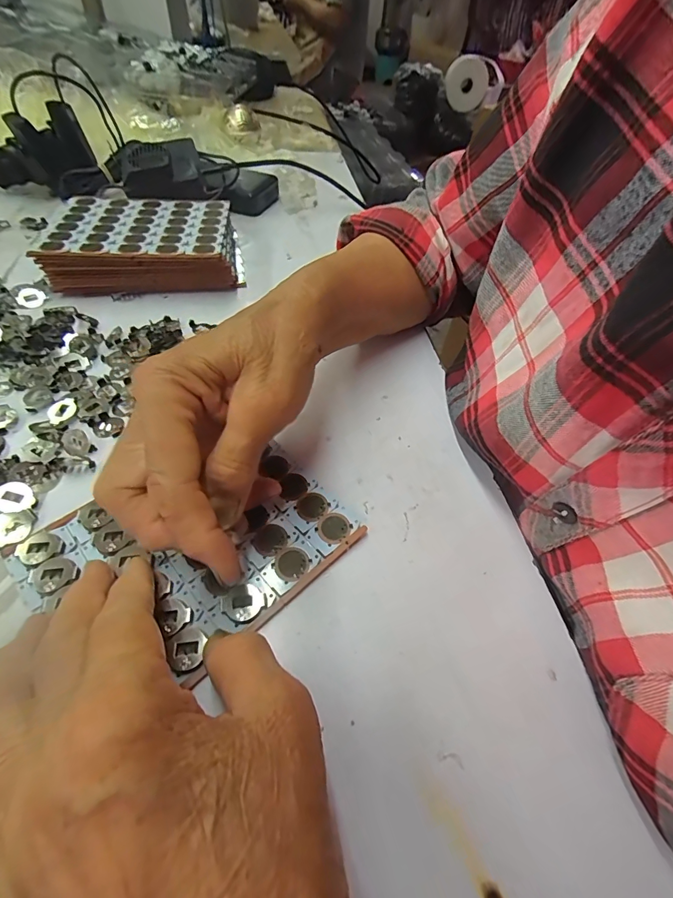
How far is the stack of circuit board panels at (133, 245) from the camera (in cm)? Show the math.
Endpoints: (29, 249), (236, 248)
True size ~ 19.4 cm
Apparent size = sqrt((236 - 29)**2 + (249 - 248)**2) = 207 px
Focal length ~ 400 px
Depth = focal length * true size / apparent size = 400 * 19.4 / 207 = 37.5 cm
